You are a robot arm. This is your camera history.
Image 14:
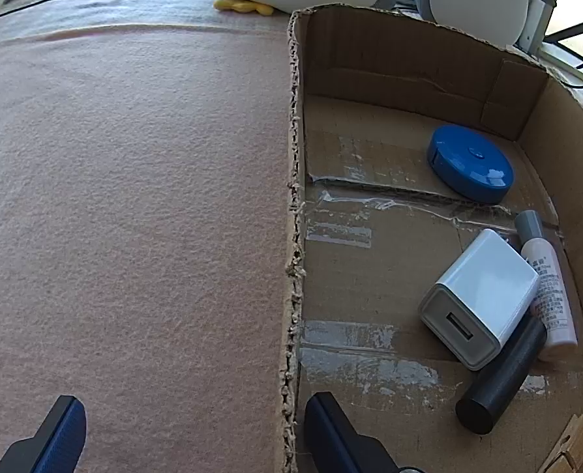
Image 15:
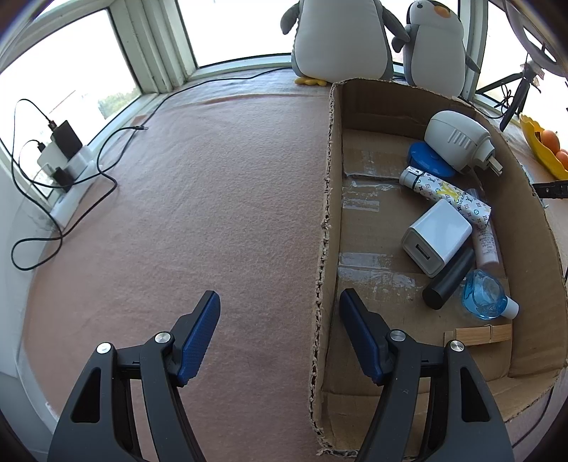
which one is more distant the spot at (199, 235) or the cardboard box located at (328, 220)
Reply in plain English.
The spot at (199, 235), it's more distant.

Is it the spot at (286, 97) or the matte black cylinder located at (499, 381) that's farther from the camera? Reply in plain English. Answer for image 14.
the spot at (286, 97)

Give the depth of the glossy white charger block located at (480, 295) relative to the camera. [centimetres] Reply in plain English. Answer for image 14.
Looks like 13.0 centimeters.

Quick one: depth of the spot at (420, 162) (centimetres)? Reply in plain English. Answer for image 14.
Roughly 20.6 centimeters.

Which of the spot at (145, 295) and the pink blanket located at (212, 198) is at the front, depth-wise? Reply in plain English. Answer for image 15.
The spot at (145, 295) is the nearer one.

